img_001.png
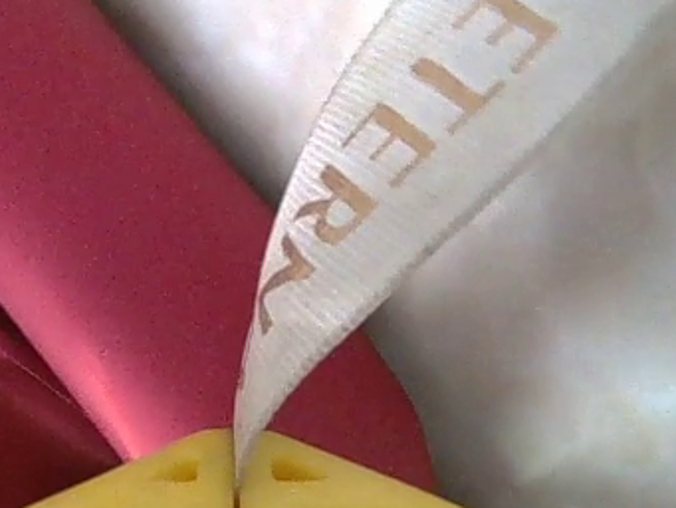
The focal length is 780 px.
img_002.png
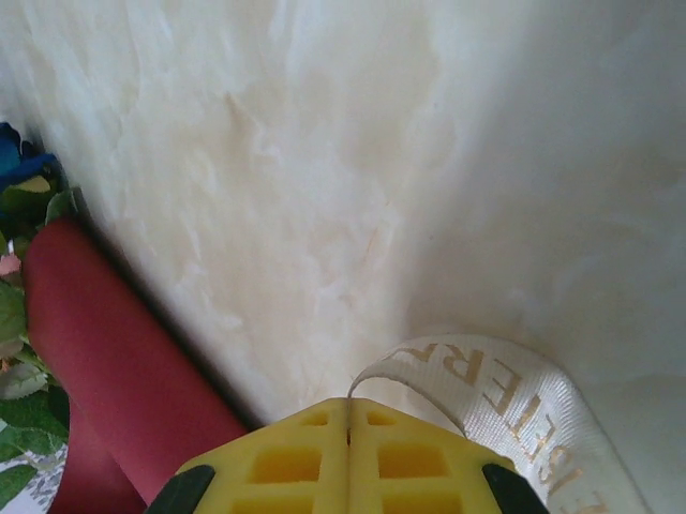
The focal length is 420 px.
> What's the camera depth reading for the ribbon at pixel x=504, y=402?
around 0.087 metres
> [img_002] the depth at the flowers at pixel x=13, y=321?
around 0.196 metres
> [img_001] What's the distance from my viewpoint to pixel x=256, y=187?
around 0.149 metres
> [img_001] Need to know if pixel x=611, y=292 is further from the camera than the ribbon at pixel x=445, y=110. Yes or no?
yes
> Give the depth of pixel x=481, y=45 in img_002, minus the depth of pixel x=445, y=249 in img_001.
-0.062 metres
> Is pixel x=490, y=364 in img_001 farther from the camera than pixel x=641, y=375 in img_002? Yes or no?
yes
